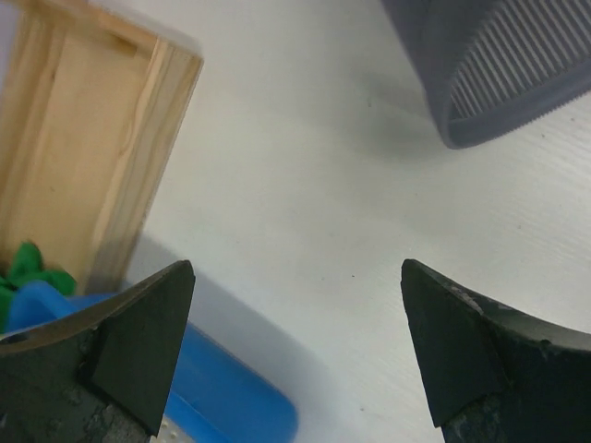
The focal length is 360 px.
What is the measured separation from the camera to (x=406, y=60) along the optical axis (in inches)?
11.84

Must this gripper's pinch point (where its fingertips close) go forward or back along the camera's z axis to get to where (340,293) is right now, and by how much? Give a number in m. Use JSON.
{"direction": "forward", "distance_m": 0.188}

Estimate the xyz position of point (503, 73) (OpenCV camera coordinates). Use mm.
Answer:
(153, -112, 270)

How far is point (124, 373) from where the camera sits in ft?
0.297

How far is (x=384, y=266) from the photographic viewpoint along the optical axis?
12.56 inches

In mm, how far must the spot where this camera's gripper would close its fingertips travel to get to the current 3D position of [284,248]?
209

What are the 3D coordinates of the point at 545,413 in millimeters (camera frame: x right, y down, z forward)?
(44, 35, 64)

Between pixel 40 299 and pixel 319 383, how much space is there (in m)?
0.271

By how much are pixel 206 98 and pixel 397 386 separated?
13.53 inches

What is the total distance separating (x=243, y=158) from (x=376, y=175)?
0.139m

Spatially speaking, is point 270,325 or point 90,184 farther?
point 90,184

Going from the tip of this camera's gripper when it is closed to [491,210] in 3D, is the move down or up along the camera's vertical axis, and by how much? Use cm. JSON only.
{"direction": "up", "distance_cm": 2.7}

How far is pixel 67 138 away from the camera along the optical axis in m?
0.473

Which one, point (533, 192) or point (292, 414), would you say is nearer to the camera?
point (533, 192)

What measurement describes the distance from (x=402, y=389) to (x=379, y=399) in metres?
0.025

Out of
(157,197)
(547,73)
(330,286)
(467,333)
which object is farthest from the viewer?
(157,197)

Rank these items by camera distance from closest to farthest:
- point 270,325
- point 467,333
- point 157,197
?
1. point 467,333
2. point 270,325
3. point 157,197

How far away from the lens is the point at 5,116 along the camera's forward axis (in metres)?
0.457

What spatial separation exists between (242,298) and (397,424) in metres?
0.190

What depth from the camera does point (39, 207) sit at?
1.656 feet

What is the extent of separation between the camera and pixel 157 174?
41.2cm

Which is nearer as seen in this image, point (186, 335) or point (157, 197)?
point (186, 335)

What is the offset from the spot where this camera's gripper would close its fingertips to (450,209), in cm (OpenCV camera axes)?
(12.4, -2.8, 14.5)

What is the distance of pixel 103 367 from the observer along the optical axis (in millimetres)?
81

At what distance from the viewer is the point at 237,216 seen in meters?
0.379

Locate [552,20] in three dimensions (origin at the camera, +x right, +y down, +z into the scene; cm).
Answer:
(18.0, -14.3, 25.5)

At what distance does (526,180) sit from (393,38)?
158 mm
